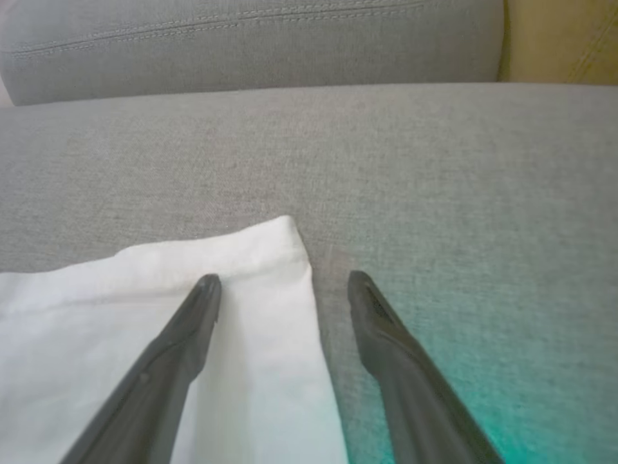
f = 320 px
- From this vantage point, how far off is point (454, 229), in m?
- 0.111 meters.
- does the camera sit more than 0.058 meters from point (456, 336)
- Yes.
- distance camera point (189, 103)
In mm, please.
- 179 millimeters.
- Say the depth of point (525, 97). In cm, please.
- 14.9 centimeters.
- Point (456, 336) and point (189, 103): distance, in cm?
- 17.4 centimeters.
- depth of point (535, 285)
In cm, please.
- 9.8 centimeters.
